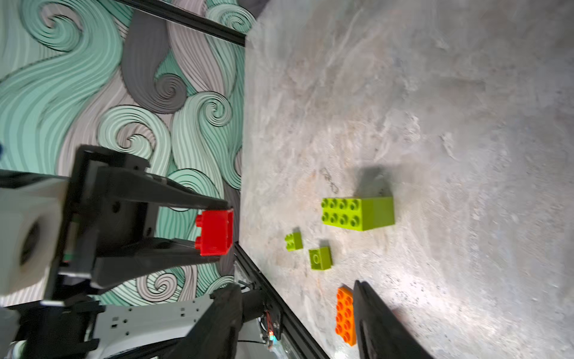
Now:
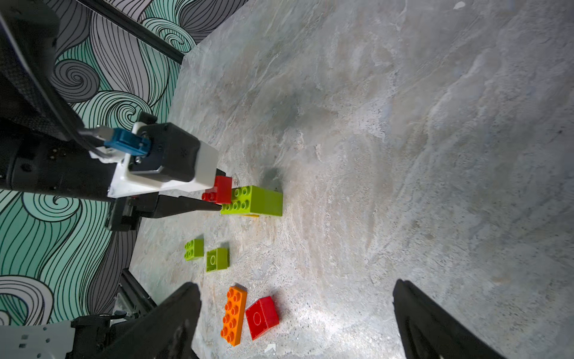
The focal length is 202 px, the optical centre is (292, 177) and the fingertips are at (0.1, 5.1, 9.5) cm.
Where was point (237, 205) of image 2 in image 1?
[345, 221]
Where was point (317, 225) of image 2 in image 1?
[455, 245]
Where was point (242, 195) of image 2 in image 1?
[349, 210]
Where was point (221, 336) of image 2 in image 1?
[336, 332]
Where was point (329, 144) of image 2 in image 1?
[470, 134]
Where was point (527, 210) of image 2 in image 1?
out of view
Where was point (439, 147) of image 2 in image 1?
out of view
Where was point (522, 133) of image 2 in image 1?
out of view
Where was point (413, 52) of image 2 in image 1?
out of view
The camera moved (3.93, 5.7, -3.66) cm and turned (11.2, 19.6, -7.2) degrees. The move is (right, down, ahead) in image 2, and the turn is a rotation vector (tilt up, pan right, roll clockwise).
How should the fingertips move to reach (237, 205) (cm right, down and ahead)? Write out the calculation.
Same point in image 1: (345, 221)
Lens distortion: small
Without the rotation = (345, 221) rotated by (-11.2, -19.6, 7.2) degrees = (267, 266)
Parallax in y = 266 - 205 = 61 px
Pixels from centre = 266 - 177 = 89 px
Depth = (focal length × move down - pixels from centre × move ahead) / parallax = (202 × 5.7 - 89 × (-3.66)) / 61 = (1151.4 - (-325.74)) / 61 = 1477.14 / 61 = 24.2 cm
Right of the camera ≈ -6.6 cm
Down from the camera ≈ 3.2 cm
Offset = (right, down, depth) - fingertips = (-6.6, 3.2, 24.2) - (0.1, 5.1, 9.5) = (-6.7, -1.9, 14.7) cm
Between the fingers? no
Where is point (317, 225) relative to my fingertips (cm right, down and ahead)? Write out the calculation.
Same point in image 1: (455, 245)
Lens distortion: small
Without the rotation = (455, 245) rotated by (-11.2, -19.6, 7.2) degrees = (361, 290)
Parallax in y = 290 - 225 = 65 px
Pixels from centre = 290 - 177 = 113 px
Depth = (focal length × move down - pixels from centre × move ahead) / parallax = (202 × 5.7 - 113 × (-3.66)) / 65 = (1151.4 - (-413.58)) / 65 = 1564.98 / 65 = 24.1 cm
Right of the camera ≈ 3.1 cm
Down from the camera ≈ 5.3 cm
Offset = (right, down, depth) - fingertips = (3.1, 5.3, 24.1) - (0.1, 5.1, 9.5) = (3.0, 0.2, 14.6) cm
Between the fingers? no
